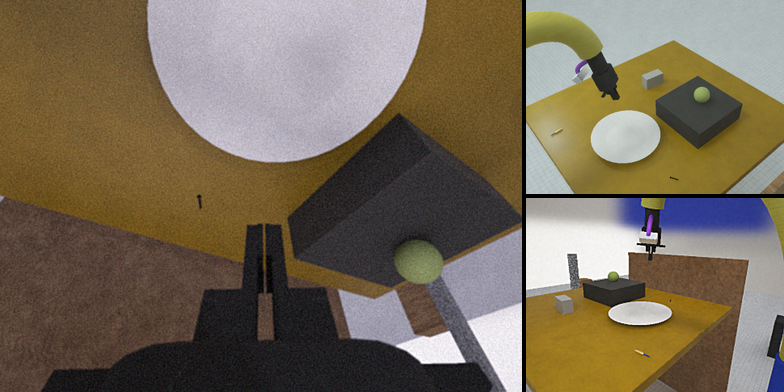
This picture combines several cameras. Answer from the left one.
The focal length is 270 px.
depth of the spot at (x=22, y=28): 249 mm.
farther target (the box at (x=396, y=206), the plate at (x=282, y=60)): The box.
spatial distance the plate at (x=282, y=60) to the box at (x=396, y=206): 223 mm.
